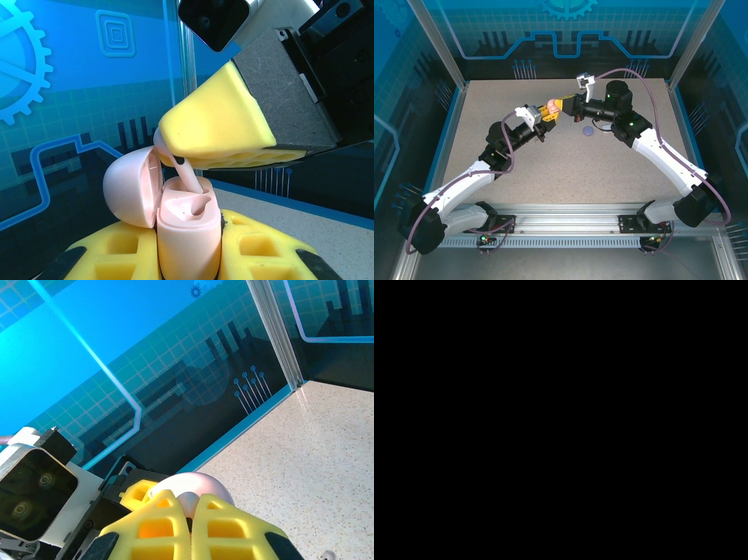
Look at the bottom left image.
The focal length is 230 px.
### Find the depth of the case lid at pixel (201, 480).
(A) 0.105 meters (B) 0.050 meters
(A) 0.105 meters

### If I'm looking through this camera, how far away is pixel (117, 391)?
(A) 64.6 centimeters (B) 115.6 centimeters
(A) 64.6 centimeters

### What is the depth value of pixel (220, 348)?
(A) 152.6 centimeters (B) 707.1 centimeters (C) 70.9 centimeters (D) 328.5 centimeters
(C) 70.9 centimeters

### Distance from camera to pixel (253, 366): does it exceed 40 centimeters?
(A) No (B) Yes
(B) Yes

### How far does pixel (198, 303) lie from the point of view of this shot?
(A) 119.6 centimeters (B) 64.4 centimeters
(B) 64.4 centimeters

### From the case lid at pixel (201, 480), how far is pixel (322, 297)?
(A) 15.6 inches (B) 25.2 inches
(B) 25.2 inches

